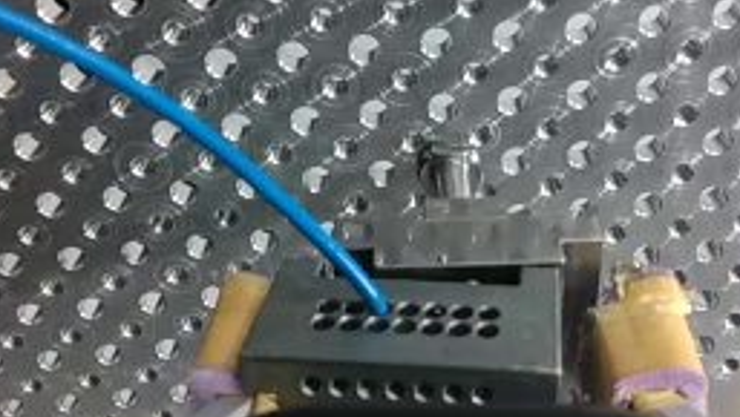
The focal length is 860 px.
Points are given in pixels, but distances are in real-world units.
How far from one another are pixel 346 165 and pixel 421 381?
154mm

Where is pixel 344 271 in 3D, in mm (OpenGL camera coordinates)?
(-3, -8, -117)

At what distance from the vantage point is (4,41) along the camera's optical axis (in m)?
0.243

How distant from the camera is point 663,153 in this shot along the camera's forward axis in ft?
0.828

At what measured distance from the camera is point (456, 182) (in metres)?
0.246

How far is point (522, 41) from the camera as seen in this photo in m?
0.236

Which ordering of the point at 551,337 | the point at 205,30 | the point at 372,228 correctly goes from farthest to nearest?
the point at 205,30, the point at 372,228, the point at 551,337

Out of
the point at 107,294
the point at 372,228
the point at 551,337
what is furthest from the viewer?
the point at 107,294

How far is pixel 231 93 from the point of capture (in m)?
0.248

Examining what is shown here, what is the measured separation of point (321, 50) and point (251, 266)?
0.078 metres

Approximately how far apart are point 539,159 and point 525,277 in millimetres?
139

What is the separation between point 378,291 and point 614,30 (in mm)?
146

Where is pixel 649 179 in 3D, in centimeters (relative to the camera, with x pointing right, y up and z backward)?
(8.5, 0.9, -25.7)

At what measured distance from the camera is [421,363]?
4.30 inches

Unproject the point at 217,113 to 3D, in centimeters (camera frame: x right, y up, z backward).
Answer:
(-4.3, 2.7, -25.1)

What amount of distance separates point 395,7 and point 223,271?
104 millimetres

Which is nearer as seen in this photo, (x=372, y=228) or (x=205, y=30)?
(x=372, y=228)

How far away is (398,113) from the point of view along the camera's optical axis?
249mm

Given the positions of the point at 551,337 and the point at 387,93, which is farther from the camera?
the point at 387,93

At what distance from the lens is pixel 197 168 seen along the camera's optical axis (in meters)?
0.262

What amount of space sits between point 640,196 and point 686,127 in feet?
0.085

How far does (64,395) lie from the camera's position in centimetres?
31.2

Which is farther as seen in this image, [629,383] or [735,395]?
[735,395]
